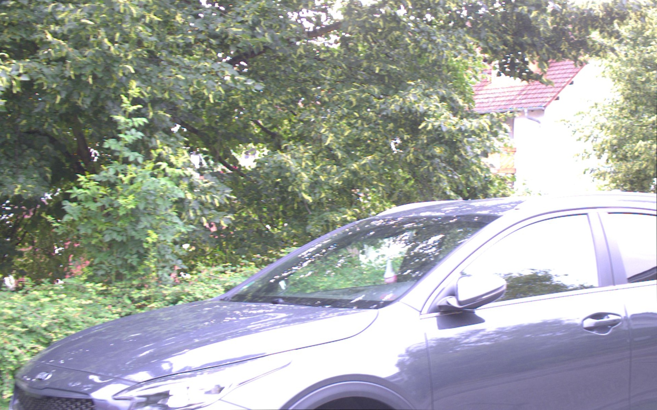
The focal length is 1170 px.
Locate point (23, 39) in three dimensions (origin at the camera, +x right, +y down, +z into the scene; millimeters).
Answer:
(-2160, -1144, 8350)

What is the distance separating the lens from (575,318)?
4987 millimetres

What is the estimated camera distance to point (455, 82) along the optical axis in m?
10.5

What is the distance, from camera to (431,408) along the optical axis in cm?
443

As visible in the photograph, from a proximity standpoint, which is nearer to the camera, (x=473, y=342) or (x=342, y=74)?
(x=473, y=342)

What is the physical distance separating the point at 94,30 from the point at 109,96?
0.48m

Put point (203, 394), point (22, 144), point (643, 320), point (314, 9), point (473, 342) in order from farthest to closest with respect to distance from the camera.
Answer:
point (314, 9) → point (22, 144) → point (643, 320) → point (473, 342) → point (203, 394)

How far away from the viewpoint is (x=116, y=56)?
298 inches

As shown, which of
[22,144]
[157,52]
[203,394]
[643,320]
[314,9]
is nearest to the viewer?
[203,394]

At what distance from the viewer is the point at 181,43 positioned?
9.06 m

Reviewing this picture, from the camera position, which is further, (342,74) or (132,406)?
(342,74)

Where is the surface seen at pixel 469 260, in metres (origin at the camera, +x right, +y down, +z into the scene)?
(0.60, 0.25, 4.95)

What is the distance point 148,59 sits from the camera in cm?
935

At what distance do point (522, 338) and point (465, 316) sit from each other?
0.34m

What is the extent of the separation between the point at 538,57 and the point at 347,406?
22.0ft

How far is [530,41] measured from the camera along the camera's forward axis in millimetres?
10413

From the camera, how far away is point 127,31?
791 centimetres

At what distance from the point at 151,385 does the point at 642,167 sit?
49.7 ft

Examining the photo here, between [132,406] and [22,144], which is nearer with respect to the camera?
[132,406]

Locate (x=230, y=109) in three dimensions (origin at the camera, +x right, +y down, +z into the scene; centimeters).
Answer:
(-78, -74, 958)

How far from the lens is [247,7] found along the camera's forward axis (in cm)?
936

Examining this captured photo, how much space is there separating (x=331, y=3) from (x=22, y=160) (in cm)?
387

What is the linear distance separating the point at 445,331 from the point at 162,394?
45.4 inches
